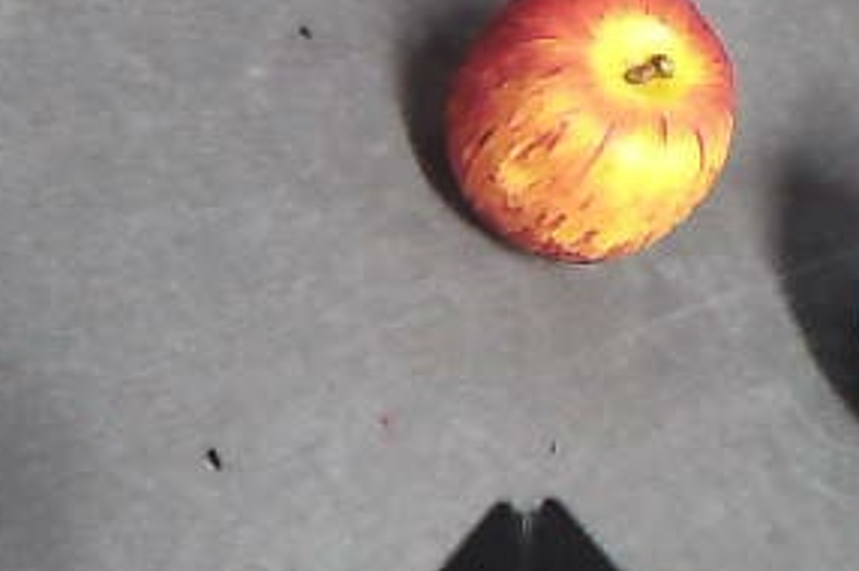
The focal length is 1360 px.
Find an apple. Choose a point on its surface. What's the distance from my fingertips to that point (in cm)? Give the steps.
Where the fingertips would meet: at (540, 537), depth ≈ 12.3 cm
Apple: at (590, 103), depth ≈ 33.2 cm
Forward = object depth − fingertip depth = 33.2 − 12.3 = 20.9 cm
Right of the fingertips ≈ 1.4 cm
Down from the fingertips ≈ -5.5 cm
Distance = √(forward² + right² + down²) = √(20.9² + 1.4² + (-5.5)²) = 21.7 cm
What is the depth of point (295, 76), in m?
0.367
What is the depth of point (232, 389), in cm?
32.1
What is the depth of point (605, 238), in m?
0.346
